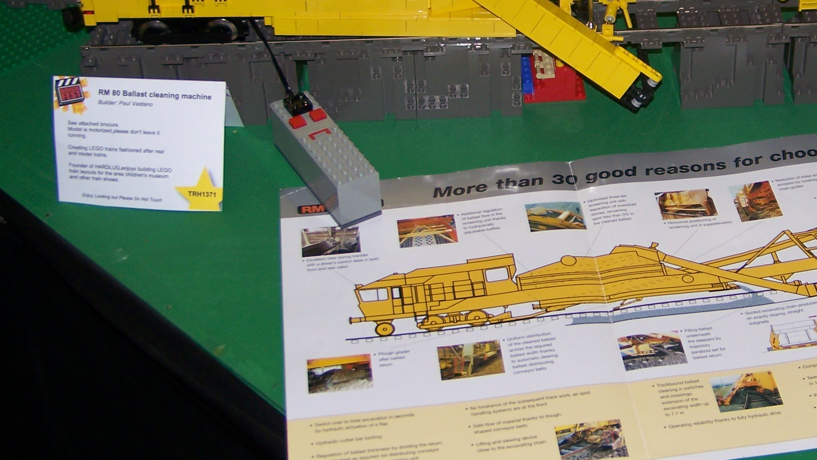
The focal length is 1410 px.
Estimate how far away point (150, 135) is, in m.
0.970
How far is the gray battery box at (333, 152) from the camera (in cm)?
101.4
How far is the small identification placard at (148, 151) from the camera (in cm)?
100.8
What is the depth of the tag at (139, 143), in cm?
100.8
